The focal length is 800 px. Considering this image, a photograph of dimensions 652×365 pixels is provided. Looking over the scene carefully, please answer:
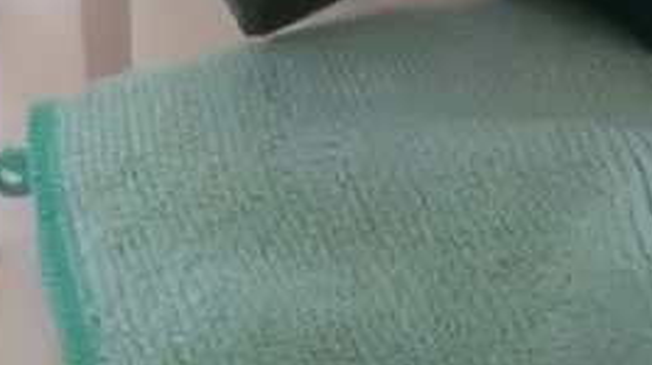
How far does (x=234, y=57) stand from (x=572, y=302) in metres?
0.097

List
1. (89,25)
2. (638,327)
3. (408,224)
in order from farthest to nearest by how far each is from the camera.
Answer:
(89,25), (408,224), (638,327)

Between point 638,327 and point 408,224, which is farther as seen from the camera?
point 408,224

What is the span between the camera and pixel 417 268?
133mm

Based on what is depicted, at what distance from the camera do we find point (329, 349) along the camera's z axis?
12.4cm

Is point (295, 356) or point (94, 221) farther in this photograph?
point (94, 221)

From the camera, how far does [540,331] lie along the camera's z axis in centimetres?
11.9

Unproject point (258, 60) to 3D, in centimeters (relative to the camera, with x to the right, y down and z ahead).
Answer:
(-1.4, -2.6, 18.2)

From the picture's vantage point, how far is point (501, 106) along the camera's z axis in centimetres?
16.0

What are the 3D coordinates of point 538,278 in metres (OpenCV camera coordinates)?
(0.035, 0.016, 0.126)

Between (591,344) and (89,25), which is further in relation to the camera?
(89,25)

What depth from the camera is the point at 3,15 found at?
0.781 feet

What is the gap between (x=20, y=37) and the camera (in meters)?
0.227

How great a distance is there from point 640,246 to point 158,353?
0.080m

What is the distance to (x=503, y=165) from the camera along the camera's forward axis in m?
0.145

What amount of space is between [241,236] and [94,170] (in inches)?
1.49

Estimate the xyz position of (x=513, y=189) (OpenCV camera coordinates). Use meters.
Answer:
(0.034, 0.001, 0.141)

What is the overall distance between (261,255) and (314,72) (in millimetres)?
51

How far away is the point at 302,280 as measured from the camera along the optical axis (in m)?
0.135

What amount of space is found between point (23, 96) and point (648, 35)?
0.482 feet

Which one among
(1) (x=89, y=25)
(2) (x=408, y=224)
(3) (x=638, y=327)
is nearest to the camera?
(3) (x=638, y=327)

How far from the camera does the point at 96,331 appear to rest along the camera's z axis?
135 mm

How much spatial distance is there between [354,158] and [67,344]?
0.199 feet
